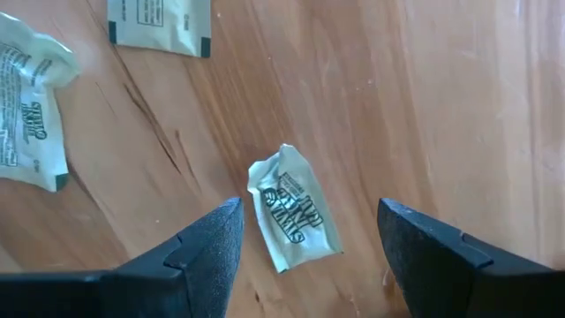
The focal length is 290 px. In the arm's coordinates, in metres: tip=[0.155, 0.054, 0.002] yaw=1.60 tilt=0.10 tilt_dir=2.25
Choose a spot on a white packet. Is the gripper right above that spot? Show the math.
White packet: pixel (297, 225)
Going straight down, the gripper lands at: (307, 190)
Offset right in the picture ≈ -0.004 m
Offset up in the picture ≈ -0.017 m
Picture right, in the arm's axes = (cos(yaw), sin(yaw)) = (cos(1.60), sin(1.60)) = (-0.029, 1.000)
Picture up, in the arm's axes = (-sin(yaw), cos(yaw)) = (-1.000, -0.029)
Move = offset right × picture right + offset up × picture up = -0.004 × (-0.029, 1.000) + (-0.017) × (-1.000, -0.029) = (0.017, -0.004) m
Target = tip + move = (0.155, 0.054) + (0.017, -0.004) = (0.172, 0.050) m
Length of the move = √(0.017² + (-0.004)²) = 0.017 m
Lined up (within 0.02 m)? 0.017 < 0.02, so yes
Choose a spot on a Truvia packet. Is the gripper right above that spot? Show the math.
Truvia packet: pixel (160, 25)
Going straight down, the gripper lands at: (307, 190)
Offset right in the picture ≈ -0.053 m
Offset up in the picture ≈ 0.066 m
Picture right, in the arm's axes = (cos(yaw), sin(yaw)) = (cos(1.60), sin(1.60)) = (-0.029, 1.000)
Picture up, in the arm's axes = (-sin(yaw), cos(yaw)) = (-1.000, -0.029)
Move = offset right × picture right + offset up × picture up = -0.053 × (-0.029, 1.000) + 0.066 × (-1.000, -0.029) = (-0.064, -0.055) m
Target = tip + move = (0.155, 0.054) + (-0.064, -0.055) = (0.091, -0.001) m
Length of the move = √((-0.064)² + (-0.055)²) = 0.084 m
Lined up (within 0.02 m)? 0.084 ≥ 0.02, so no
